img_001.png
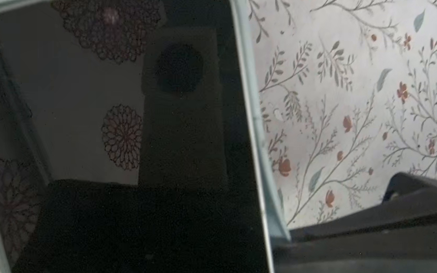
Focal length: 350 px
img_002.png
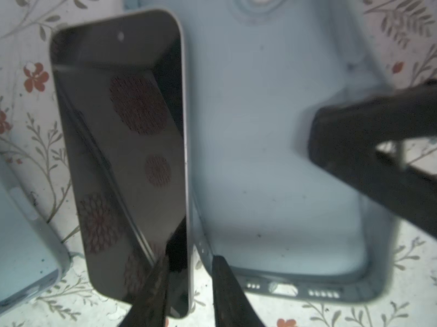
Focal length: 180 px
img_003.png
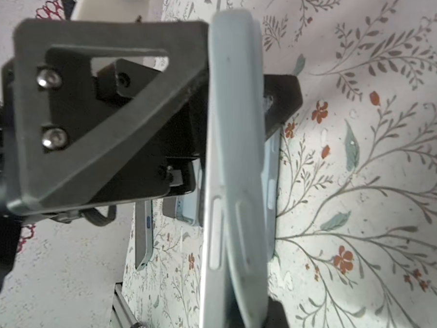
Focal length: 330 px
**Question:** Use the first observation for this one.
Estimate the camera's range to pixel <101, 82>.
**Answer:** 0.086 m.

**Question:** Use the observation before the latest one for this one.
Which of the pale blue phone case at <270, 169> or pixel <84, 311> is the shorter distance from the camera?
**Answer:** The pale blue phone case at <270, 169>.

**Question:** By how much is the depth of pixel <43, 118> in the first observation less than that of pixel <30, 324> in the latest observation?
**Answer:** 0.633 m.

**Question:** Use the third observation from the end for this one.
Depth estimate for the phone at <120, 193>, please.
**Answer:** 0.093 m.

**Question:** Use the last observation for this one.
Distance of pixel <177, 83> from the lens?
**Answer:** 0.106 m.

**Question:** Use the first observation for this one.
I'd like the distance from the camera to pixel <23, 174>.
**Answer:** 0.089 m.

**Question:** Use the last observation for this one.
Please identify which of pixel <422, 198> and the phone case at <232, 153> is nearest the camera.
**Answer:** The phone case at <232, 153>.

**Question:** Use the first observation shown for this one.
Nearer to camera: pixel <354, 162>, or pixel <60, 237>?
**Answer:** Pixel <60, 237>.

